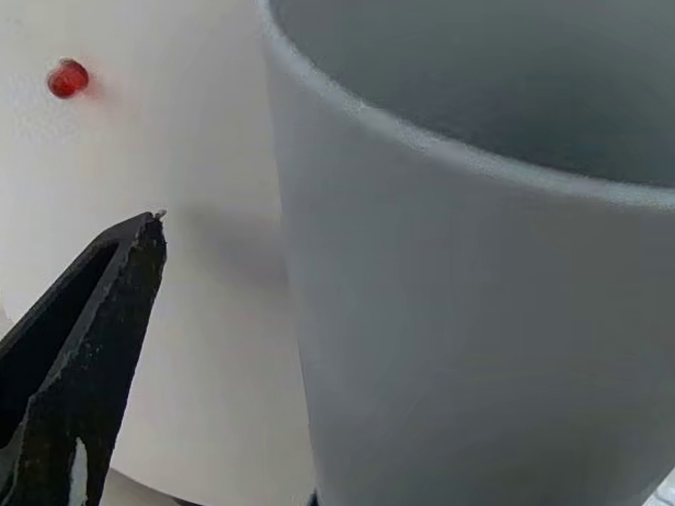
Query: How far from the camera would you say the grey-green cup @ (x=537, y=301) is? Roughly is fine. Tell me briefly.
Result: 0.06 m.
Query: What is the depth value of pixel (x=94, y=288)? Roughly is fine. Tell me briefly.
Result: 0.10 m or so.
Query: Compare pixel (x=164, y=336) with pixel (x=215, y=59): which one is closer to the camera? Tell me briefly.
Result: The nearer one is pixel (x=215, y=59).
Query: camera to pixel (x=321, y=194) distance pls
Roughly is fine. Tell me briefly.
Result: It's 0.07 m away.
